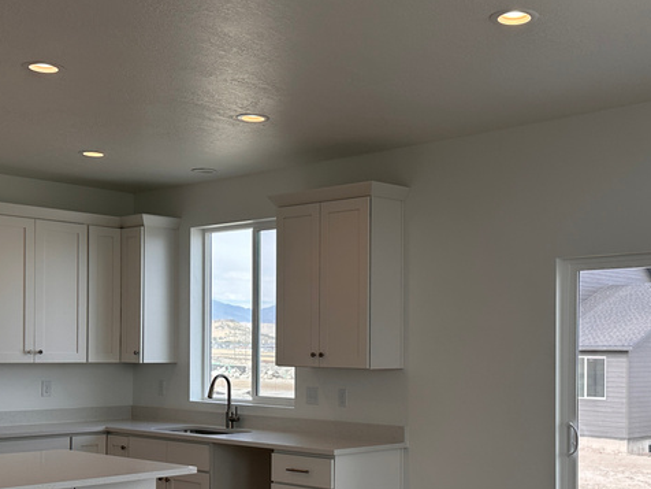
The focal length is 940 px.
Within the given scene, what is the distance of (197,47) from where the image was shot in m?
3.76

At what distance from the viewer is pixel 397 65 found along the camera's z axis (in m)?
3.92

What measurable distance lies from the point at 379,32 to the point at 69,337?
155 inches

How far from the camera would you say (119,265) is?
6928 millimetres

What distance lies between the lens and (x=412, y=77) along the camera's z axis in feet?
13.4

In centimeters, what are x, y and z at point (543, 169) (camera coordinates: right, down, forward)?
(113, -38, 483)

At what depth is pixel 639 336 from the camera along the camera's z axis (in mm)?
4414

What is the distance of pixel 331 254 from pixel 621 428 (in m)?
1.94

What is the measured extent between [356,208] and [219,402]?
200 cm

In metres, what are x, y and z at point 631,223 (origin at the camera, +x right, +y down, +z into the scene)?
(1.47, -0.10, 4.46)

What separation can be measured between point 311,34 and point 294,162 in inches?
97.0

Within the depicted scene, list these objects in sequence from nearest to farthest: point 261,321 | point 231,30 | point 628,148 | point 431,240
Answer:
point 231,30 → point 628,148 → point 431,240 → point 261,321

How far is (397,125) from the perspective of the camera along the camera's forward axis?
4981mm

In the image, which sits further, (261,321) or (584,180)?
(261,321)

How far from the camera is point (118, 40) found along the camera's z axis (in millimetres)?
3688

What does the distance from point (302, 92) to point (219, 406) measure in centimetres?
292

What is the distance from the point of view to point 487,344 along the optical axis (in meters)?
4.98

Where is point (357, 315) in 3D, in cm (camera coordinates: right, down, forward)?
(18, 41, 530)

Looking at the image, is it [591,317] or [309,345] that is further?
[309,345]

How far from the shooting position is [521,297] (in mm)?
4853

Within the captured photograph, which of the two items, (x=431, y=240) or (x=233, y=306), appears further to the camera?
(x=233, y=306)

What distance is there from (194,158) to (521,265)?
7.30ft

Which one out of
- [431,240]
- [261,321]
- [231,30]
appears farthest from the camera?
[261,321]
